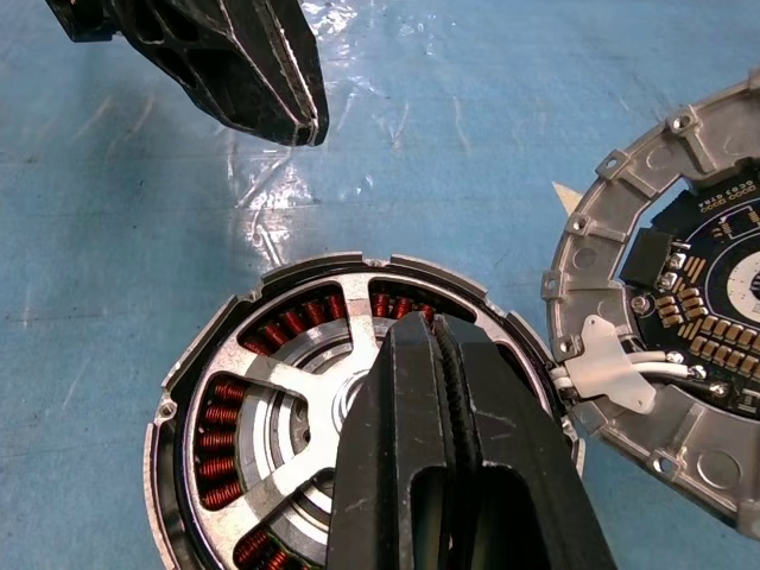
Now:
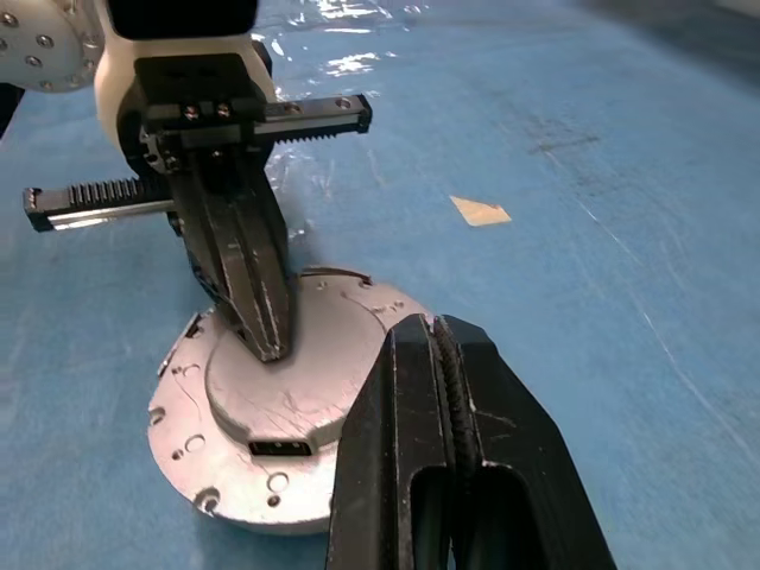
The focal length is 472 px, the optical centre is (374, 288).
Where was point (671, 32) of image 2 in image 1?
out of view
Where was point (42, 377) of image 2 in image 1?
out of view
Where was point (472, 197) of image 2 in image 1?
[578, 188]
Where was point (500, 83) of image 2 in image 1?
[623, 46]
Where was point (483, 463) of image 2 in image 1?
on the gripper
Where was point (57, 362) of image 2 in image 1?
[5, 312]
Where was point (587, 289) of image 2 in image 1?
hidden
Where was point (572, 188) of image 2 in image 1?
hidden
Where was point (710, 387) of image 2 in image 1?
out of view
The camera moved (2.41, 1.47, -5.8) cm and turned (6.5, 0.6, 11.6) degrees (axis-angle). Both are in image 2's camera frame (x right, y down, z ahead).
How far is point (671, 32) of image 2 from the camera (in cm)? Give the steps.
Match in image 1: out of view, so can't triangulate
Depth ≈ 44.0 cm
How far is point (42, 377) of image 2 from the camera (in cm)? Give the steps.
Match in image 1: out of view, so can't triangulate
Depth ≈ 19.2 cm
